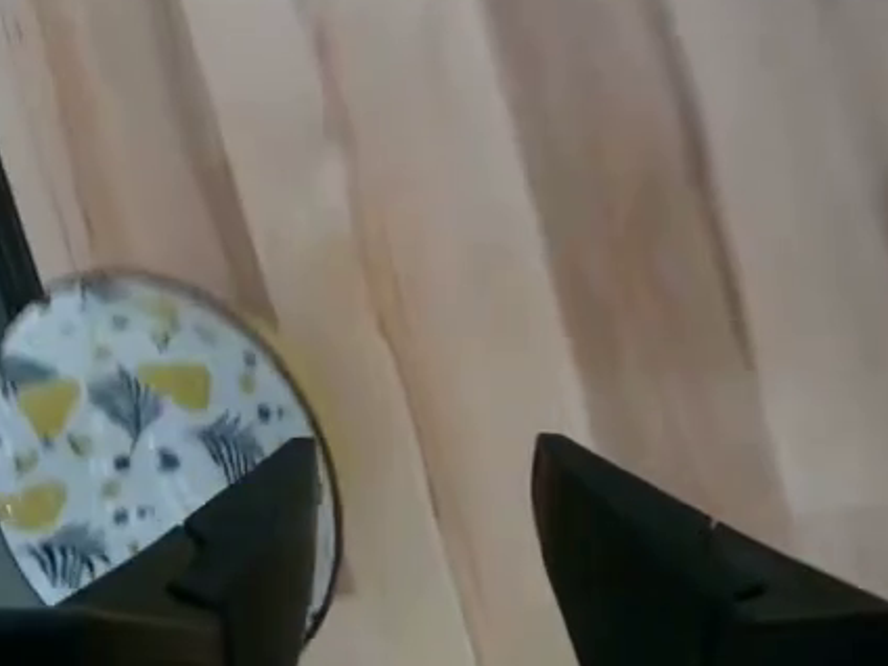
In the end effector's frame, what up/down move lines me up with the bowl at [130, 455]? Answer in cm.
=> down: 4.6cm
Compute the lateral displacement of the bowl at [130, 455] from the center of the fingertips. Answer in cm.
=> left: 8.2cm
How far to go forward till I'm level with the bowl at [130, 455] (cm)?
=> about 8.2cm
